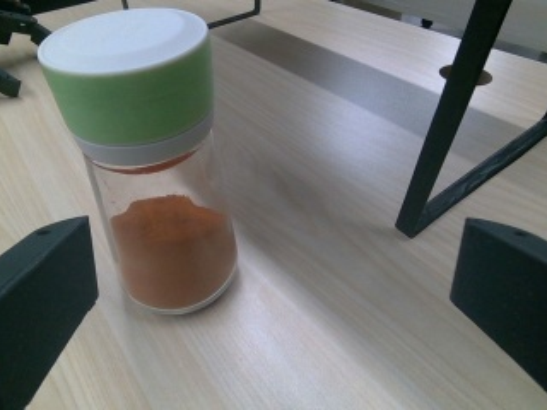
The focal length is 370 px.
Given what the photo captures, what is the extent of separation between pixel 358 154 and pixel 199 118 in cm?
22.4

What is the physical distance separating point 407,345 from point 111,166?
0.188 metres

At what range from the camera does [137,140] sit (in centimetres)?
14.3

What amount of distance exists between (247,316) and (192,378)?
0.048 meters

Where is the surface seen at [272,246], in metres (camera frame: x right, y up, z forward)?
(-0.001, -0.030, 0.269)

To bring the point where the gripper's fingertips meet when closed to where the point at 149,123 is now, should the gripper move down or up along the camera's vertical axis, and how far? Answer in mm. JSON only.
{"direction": "up", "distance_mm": 38}

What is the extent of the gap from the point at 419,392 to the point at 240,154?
23.2 cm

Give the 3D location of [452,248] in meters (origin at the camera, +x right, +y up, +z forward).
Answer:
(0.126, -0.031, 0.275)

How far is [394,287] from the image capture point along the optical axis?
24.9 centimetres

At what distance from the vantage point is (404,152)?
0.354 meters

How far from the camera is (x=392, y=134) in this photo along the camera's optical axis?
37.6 centimetres

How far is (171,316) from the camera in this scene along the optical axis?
22.6 centimetres

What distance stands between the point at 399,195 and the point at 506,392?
15.2 centimetres

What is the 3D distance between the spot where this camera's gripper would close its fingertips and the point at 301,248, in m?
0.160

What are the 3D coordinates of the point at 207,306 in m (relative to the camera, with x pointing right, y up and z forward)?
(-0.042, -0.064, 0.233)

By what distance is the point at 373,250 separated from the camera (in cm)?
27.1

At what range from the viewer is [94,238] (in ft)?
0.886

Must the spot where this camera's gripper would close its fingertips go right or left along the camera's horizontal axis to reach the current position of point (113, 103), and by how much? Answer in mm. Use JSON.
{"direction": "left", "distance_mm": 57}

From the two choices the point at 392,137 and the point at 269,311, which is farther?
the point at 392,137

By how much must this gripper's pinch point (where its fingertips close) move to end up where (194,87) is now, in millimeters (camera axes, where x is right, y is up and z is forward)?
(-30, 53, 33)

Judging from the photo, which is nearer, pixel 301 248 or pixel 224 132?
pixel 301 248

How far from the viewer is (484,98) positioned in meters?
0.424

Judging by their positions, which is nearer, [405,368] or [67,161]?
[405,368]

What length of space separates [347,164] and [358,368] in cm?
18.2

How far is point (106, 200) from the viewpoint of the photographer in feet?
0.563
